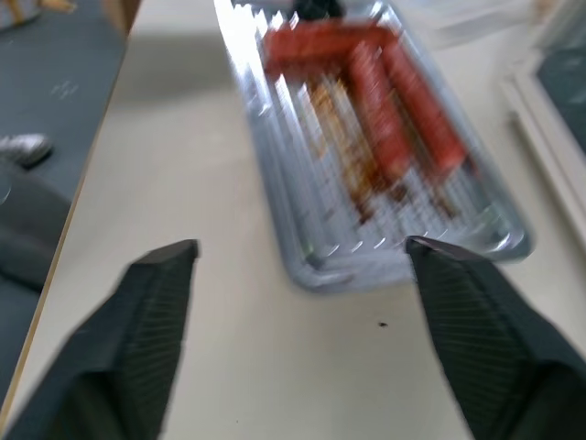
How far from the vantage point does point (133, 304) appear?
6.4 cm

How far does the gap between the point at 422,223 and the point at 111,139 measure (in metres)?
0.225

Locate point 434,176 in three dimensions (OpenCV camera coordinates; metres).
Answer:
(0.103, -0.030, 0.252)

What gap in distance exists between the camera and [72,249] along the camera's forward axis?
20.7cm

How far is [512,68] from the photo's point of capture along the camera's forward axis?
30.3 centimetres

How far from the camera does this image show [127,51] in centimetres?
31.5

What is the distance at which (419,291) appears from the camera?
0.311 ft

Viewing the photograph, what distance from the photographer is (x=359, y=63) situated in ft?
0.916

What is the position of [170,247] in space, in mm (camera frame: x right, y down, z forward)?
(-30, 7, 92)

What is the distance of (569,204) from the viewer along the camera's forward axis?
221 millimetres

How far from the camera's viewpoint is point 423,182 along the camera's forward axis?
24.9cm

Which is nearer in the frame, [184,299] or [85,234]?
[184,299]

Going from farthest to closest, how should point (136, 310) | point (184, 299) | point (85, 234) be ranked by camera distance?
point (85, 234), point (184, 299), point (136, 310)

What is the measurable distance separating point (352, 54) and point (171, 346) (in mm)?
273

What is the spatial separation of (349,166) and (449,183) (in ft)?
0.235

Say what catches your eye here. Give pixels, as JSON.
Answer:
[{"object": "tray", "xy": [303, 238]}]

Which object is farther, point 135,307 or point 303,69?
point 303,69
